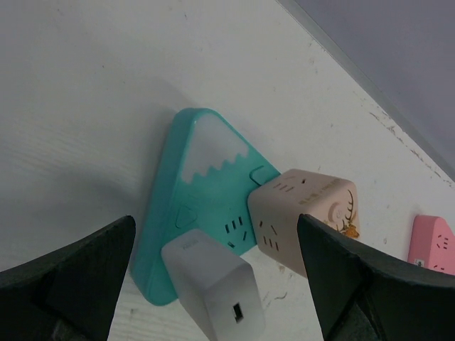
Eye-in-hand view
Q1. If the pink plug at (431, 249) were slid right in the camera's view with the gripper held still, would the two get closer?
A) no
B) yes
A1. A

Q2. Which way would you flick the pink plug at (431, 249), right or left from the camera's view, to widen its gap to the beige cube plug at (324, 197)?
A) left
B) right
A2. B

